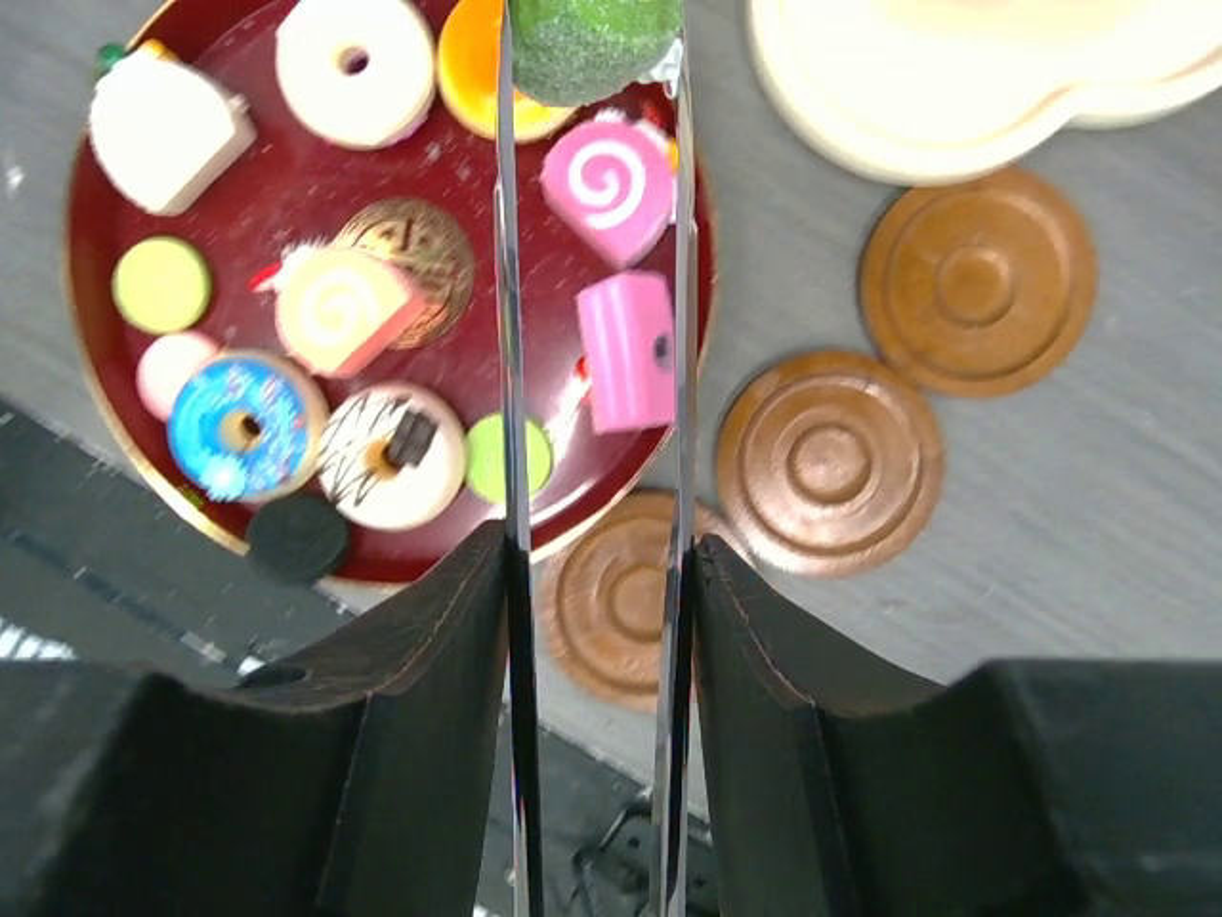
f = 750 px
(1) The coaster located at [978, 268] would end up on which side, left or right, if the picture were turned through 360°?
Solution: Right
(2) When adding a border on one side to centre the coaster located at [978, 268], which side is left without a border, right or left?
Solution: Left
